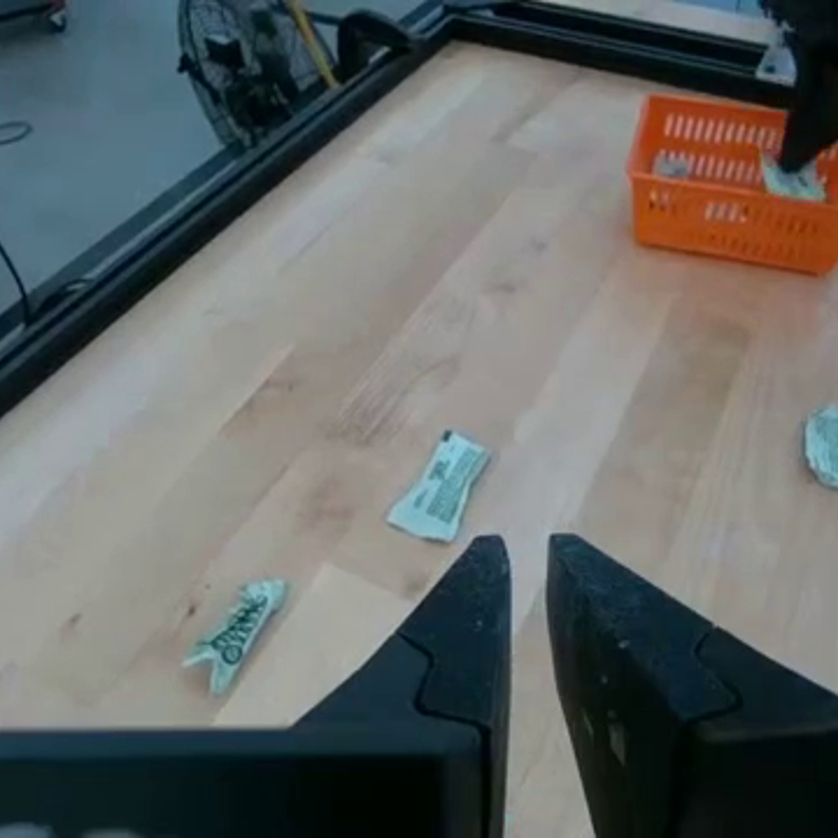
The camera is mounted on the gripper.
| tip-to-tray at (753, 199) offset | Right: 165 millimeters; up: 30 millimeters; forward: 362 millimeters. |
